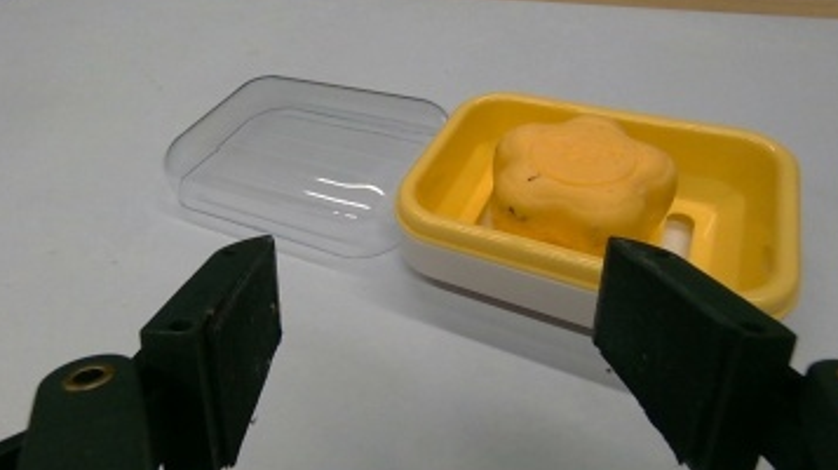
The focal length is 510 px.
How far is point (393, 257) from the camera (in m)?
0.22
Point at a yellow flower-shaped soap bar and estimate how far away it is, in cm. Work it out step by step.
Position in the image: (585, 182)
Edge pixels: (493, 159), (669, 203)
Span in the image = √((669 - 493)² + (203 - 159)²) = 181 px
True span ≈ 6.1 cm
Distance = focal length × true span / span in the image = 510 × 6.1 / 181 = 17.2 cm
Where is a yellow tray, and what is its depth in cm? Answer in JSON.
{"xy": [735, 203], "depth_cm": 19.5}
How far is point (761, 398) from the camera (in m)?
0.07
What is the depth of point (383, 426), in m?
0.17
